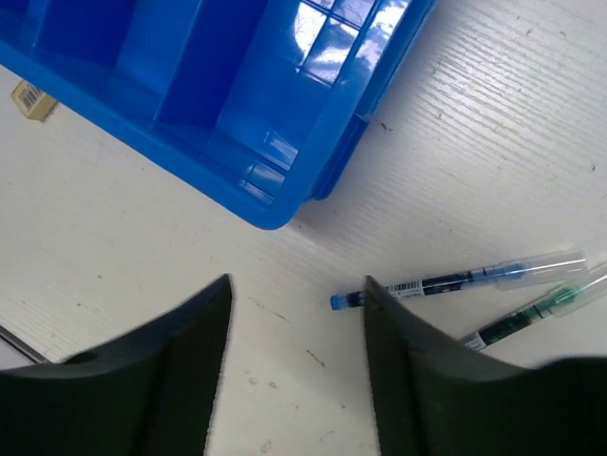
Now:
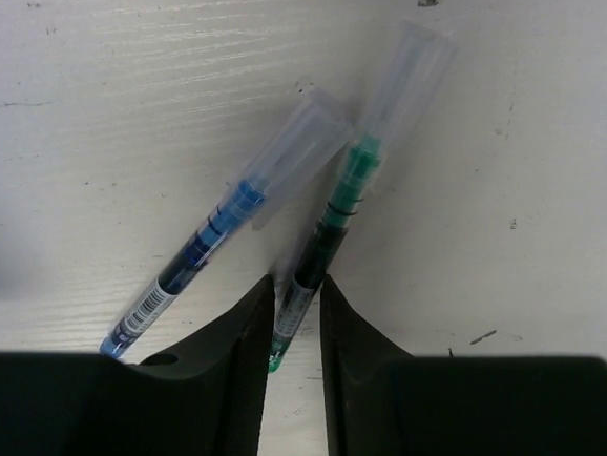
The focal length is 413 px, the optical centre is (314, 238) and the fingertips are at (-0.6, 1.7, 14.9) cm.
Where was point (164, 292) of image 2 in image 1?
[421, 287]
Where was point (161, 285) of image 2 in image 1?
[423, 282]
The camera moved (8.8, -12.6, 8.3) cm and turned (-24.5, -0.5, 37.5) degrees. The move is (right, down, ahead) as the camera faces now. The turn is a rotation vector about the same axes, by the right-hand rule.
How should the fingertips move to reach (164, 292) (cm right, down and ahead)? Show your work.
In image 1: (421, 287)
Lens distortion: small
Without the rotation = (421, 287) rotated by (24.5, 0.5, -37.5) degrees = (382, 34)
Shift in y = 34 - 292 = -258 px
Pixels from centre = 34 - 238 = -204 px
Depth = (focal length × move down - pixels from centre × move ahead) / shift = (413 × (-12.6) - (-204) × 8.3) / (-258) = (-5203.8 - (-1693.2)) / (-258) = -3510.6 / (-258) = 13.6 cm
Right of the camera = (x - centre x) × depth / focal length = (164 - 314) × 13.6 / 413 = -4.9 cm
Down from the camera = (y - centre y) × depth / focal length = (292 - 238) × 13.6 / 413 = 1.8 cm
Offset = (right, down, depth) - fingertips = (-4.9, 1.8, 13.6) - (-0.6, 1.7, 14.9) = (-4.3, 0.1, -1.3) cm
Between the fingers? maybe
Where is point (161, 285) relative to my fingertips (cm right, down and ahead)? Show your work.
In image 1: (423, 282)
Lens distortion: small
Without the rotation = (423, 282) rotated by (24.5, 0.5, -37.5) degrees = (381, 27)
Shift in y = 27 - 285 = -258 px
Pixels from centre = 27 - 238 = -211 px
Depth = (focal length × move down - pixels from centre × move ahead) / shift = (413 × (-12.6) - (-211) × 8.3) / (-258) = (-5203.8 - (-1751.3)) / (-258) = -3452.5 / (-258) = 13.4 cm
Right of the camera = (x - centre x) × depth / focal length = (161 - 314) × 13.4 / 413 = -5.0 cm
Down from the camera = (y - centre y) × depth / focal length = (285 - 238) × 13.4 / 413 = 1.5 cm
Offset = (right, down, depth) - fingertips = (-5.0, 1.5, 13.4) - (-0.6, 1.7, 14.9) = (-4.4, -0.2, -1.5) cm
Between the fingers? maybe
